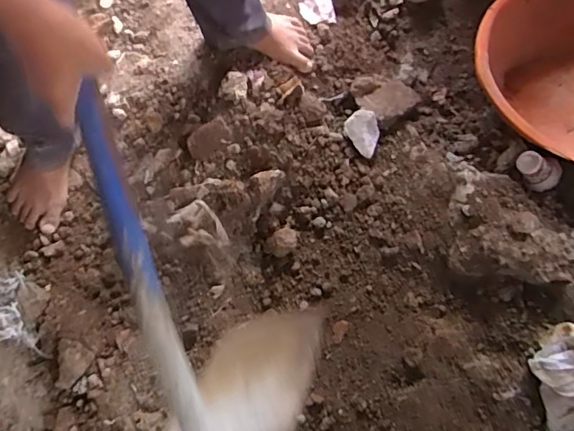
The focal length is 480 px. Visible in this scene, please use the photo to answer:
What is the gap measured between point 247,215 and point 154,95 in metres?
0.298

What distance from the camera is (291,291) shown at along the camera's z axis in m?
0.920

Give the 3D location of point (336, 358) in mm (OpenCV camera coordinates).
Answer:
(91, 261, 888)

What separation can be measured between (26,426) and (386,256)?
691 millimetres

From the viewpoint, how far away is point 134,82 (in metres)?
0.943

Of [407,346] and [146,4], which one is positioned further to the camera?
[146,4]

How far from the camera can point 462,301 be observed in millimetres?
917

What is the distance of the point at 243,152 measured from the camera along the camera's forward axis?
2.927 ft

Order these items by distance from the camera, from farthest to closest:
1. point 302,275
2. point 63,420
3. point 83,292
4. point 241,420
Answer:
point 302,275 → point 83,292 → point 63,420 → point 241,420

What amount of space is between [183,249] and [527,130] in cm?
65.2

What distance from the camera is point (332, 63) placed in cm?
100.3

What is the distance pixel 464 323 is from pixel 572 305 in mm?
176

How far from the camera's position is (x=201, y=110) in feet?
2.986

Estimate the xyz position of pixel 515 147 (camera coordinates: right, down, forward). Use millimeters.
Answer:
(423, -125, 912)

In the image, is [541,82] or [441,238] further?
[541,82]

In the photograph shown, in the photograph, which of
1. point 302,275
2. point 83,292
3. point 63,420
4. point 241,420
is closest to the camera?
point 241,420

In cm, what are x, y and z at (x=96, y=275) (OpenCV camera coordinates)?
(-34.1, 10.7, 85.3)

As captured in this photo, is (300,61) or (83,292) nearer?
(83,292)

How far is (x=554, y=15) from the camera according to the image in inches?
40.90

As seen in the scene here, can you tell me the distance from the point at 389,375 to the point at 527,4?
32.93 inches

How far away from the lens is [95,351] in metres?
0.800

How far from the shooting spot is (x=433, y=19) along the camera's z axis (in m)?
1.096

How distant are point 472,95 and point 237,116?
51.6 cm
